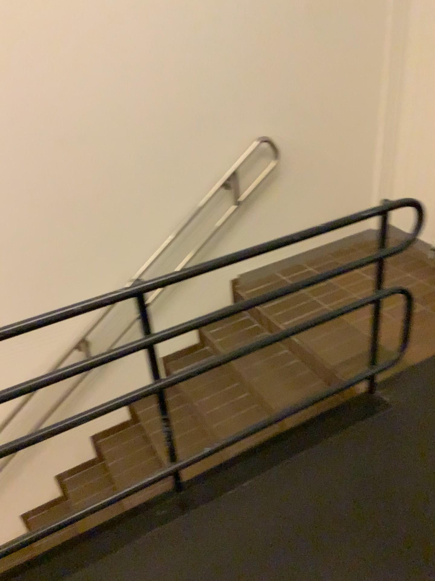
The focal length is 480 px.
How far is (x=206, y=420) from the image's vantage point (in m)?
2.67

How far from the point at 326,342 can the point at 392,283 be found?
27.5 inches

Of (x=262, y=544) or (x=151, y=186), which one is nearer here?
(x=262, y=544)

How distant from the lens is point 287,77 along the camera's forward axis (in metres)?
2.66

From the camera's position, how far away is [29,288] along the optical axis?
97.0 inches

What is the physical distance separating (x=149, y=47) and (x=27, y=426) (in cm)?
206

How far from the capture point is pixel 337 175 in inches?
122

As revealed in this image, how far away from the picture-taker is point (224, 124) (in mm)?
2605

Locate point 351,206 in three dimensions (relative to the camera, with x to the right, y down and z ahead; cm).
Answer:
(91, -52, 323)

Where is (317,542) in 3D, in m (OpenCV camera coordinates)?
(0.33, 0.84, 1.56)

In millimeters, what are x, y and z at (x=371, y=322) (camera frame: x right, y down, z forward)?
(735, 180, 2273)

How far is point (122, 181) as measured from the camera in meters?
2.46

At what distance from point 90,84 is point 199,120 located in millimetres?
590

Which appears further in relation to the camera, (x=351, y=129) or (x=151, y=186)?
(x=351, y=129)

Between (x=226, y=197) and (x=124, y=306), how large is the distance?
86 cm

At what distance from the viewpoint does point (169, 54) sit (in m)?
2.31

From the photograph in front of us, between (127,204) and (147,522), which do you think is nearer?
(147,522)

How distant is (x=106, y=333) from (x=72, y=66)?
4.57ft

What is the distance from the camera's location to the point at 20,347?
256cm

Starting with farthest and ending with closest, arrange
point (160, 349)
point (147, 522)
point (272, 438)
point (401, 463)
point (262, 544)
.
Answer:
1. point (160, 349)
2. point (272, 438)
3. point (401, 463)
4. point (147, 522)
5. point (262, 544)

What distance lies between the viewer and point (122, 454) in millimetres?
2945

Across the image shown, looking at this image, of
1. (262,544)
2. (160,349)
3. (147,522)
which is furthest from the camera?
(160,349)

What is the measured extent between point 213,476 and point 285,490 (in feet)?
0.91
